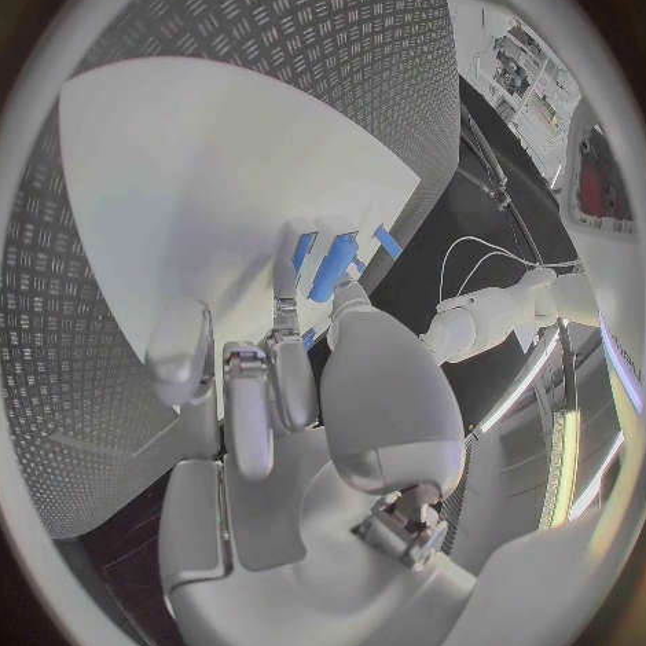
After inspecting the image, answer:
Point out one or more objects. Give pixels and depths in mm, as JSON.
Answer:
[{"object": "blue block", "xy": [333, 264], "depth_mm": 157}]

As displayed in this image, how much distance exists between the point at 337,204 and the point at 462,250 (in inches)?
29.69

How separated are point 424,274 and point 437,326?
1.503 feet

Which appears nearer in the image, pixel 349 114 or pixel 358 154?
pixel 349 114

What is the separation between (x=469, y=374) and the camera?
2.787 feet

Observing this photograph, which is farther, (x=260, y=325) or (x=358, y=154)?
(x=260, y=325)

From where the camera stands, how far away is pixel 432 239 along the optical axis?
25.17 inches

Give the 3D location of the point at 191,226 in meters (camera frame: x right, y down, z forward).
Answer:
(-0.059, -0.035, 0.067)

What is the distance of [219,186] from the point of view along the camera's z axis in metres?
0.065

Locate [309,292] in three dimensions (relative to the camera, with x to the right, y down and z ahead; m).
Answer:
(-0.013, -0.024, 0.179)

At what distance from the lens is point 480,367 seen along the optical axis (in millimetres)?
813

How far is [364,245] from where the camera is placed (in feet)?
0.837

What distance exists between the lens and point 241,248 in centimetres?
9.9

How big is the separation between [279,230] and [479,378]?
47.18 inches

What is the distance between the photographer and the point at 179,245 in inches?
2.64

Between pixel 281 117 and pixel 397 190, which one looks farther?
pixel 397 190

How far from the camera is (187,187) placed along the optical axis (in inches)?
2.15

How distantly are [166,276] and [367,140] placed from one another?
148mm
